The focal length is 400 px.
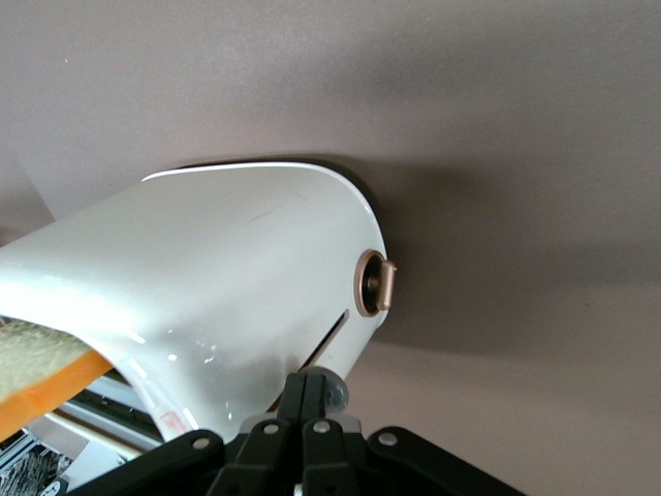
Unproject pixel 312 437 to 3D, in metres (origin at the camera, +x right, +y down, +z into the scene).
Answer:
(-0.006, 0.049, 0.103)

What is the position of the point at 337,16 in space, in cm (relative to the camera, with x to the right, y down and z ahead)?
(0.1, -12.4, 20.9)

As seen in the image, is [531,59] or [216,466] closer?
[216,466]

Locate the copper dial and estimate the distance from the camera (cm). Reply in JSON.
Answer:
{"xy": [374, 285], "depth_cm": 22.8}

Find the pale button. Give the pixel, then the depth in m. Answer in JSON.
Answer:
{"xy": [337, 394], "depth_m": 0.156}

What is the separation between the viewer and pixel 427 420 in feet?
1.10

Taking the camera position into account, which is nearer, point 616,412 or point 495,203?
point 495,203

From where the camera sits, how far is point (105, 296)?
14.9 centimetres

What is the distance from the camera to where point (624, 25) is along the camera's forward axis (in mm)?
160

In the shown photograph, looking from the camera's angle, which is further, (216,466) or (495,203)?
(495,203)

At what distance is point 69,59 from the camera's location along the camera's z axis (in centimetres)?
31.9

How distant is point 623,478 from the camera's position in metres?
0.27

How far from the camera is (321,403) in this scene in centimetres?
12.5

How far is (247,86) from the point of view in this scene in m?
0.26

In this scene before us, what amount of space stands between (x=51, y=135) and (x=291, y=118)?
284 millimetres

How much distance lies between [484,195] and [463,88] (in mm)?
59

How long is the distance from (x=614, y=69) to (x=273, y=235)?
16.4 cm

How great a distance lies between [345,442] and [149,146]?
0.999ft

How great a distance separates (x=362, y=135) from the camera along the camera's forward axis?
0.774 feet
